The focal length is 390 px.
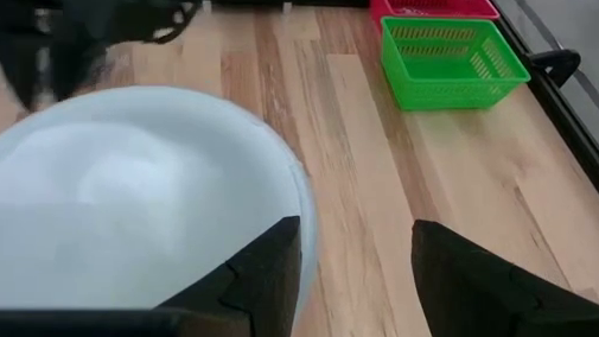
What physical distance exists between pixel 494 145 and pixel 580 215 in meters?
0.114

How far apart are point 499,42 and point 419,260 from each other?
0.466 meters

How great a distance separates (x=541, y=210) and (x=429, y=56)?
0.241 metres

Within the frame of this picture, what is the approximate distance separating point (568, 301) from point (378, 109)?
1.308ft

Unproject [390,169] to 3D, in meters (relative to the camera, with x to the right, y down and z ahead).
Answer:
(0.096, 0.001, 0.397)

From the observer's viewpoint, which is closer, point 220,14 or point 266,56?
point 266,56

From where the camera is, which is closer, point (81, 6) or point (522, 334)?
point (522, 334)

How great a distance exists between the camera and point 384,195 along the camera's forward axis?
1.241 feet

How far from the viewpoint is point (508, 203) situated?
15.28 inches

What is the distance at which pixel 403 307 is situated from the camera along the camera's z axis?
12.46 inches

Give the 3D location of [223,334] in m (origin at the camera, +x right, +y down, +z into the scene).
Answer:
(-0.009, 0.021, 0.048)

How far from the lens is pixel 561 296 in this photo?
61 mm

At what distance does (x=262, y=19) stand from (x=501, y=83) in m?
0.312

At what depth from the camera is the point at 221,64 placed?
18.03 inches

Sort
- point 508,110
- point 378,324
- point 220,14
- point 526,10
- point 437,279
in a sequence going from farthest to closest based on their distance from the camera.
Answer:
point 526,10 → point 220,14 → point 508,110 → point 378,324 → point 437,279

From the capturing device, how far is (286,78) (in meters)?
0.457

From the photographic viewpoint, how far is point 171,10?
0.867 feet

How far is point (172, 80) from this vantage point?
436 mm

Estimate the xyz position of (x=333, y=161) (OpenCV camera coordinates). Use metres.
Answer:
(0.036, -0.007, 0.395)

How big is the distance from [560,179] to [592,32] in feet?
8.363

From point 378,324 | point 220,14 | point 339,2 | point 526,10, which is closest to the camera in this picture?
point 378,324

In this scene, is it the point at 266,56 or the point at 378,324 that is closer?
the point at 378,324

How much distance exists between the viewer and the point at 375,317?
310 mm
